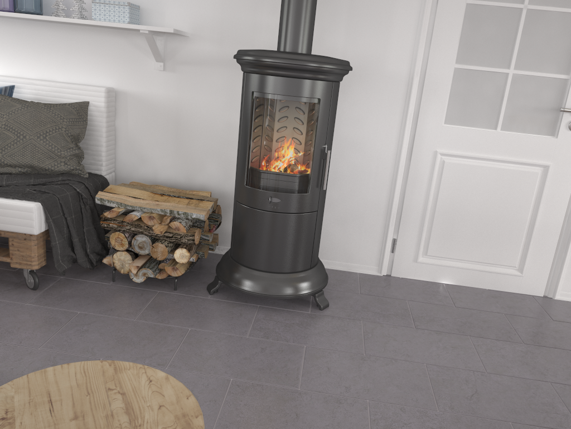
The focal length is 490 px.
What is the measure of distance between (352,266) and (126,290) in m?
1.29

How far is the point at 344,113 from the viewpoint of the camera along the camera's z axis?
2719 millimetres

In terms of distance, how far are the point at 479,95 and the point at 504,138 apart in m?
0.27

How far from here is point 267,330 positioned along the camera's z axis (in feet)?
7.20

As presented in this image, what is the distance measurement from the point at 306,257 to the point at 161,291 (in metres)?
0.74

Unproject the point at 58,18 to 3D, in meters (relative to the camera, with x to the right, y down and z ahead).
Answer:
(-1.14, -0.99, 2.49)

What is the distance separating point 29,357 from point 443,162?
7.20 feet

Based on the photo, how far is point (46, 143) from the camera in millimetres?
2491

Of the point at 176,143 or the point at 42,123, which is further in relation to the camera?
the point at 176,143

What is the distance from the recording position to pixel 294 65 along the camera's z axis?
207 centimetres

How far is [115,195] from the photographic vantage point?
2425 mm

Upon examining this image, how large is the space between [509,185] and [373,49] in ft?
3.46

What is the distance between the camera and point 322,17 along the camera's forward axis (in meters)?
2.60

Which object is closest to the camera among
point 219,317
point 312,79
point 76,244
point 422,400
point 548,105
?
point 422,400

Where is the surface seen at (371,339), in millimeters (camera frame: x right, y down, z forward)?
(383, 557, 2211)

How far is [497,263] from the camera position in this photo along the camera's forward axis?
2.85 metres

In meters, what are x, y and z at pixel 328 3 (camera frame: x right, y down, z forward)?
(0.22, -1.10, 2.58)

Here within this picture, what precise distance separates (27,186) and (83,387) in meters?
1.68

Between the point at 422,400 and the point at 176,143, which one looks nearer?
the point at 422,400

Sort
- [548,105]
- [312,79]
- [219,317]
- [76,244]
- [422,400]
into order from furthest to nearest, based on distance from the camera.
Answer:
[548,105]
[76,244]
[219,317]
[312,79]
[422,400]

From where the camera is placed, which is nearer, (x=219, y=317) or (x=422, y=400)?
(x=422, y=400)

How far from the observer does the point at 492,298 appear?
9.14 feet

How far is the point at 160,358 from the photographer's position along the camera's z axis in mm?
1913
